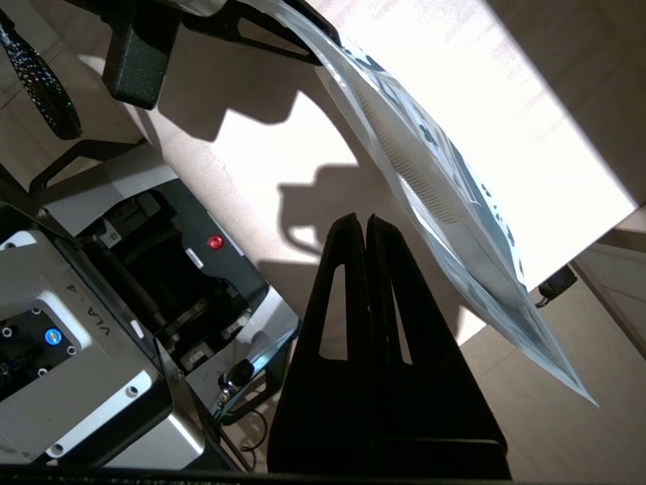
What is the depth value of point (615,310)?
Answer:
~102.4 cm
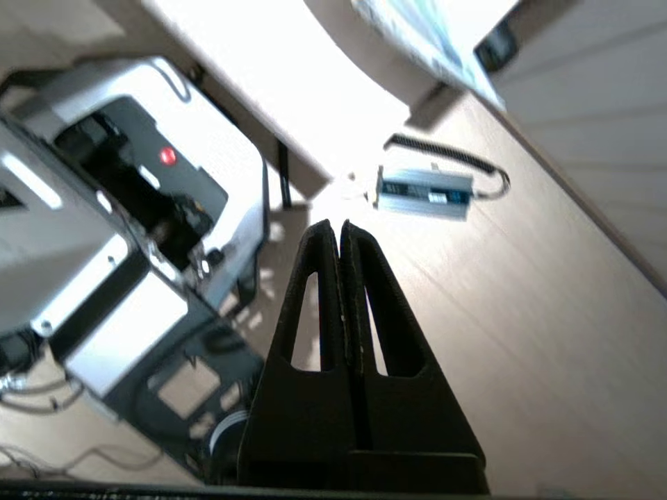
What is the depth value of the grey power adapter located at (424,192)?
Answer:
~110.5 cm
